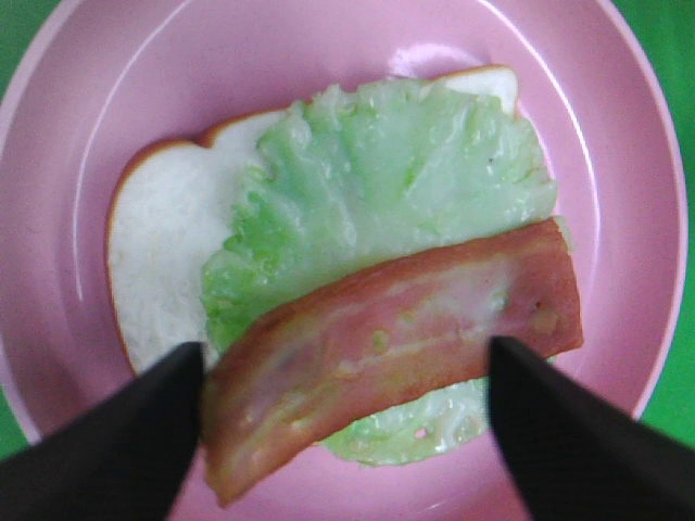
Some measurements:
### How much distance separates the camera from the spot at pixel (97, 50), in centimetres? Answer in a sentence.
In this image, the depth of the spot at pixel (97, 50) is roughly 14.1 cm.

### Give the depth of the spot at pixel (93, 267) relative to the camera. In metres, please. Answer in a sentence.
Looking through the camera, the spot at pixel (93, 267) is about 0.154 m away.

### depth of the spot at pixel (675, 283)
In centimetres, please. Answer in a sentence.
The distance between the lens and the spot at pixel (675, 283) is 18.2 cm.

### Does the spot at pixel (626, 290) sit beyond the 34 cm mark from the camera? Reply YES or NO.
NO

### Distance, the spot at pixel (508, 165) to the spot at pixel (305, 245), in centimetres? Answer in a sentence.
As the crow flies, the spot at pixel (508, 165) to the spot at pixel (305, 245) is 6.8 cm.

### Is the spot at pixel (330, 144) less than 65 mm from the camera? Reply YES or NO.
NO

